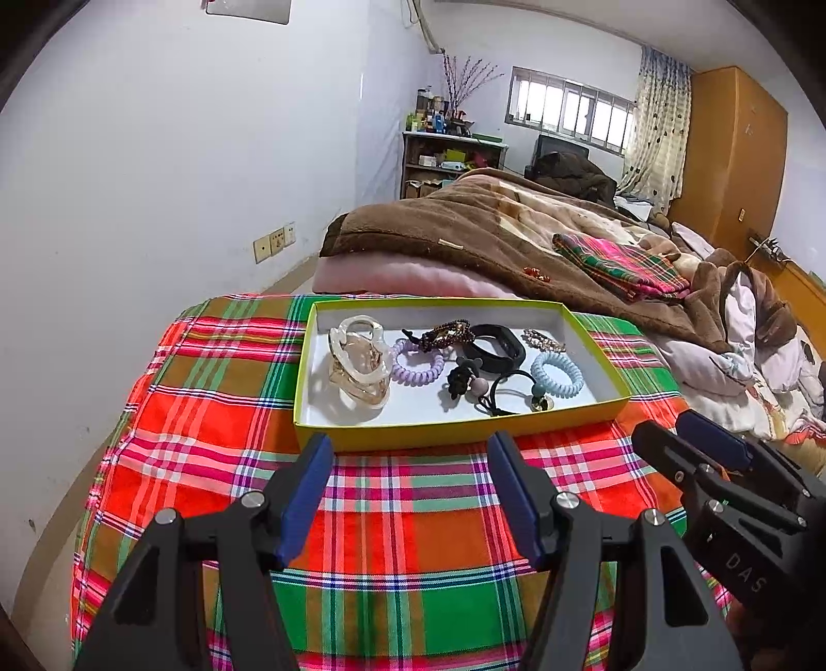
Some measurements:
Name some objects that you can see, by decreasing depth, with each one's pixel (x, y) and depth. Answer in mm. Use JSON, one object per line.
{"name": "brown blanket", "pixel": [498, 226], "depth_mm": 629}
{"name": "folded plaid cloth", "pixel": [631, 273], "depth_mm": 548}
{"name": "brown beaded bracelet", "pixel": [443, 336], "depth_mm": 293}
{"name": "black fitness band", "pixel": [515, 352], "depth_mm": 288}
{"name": "light blue coil hair tie", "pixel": [544, 385], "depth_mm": 273}
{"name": "purple coil hair tie", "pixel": [402, 375], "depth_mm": 266}
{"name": "black fitness band", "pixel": [488, 402], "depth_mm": 254}

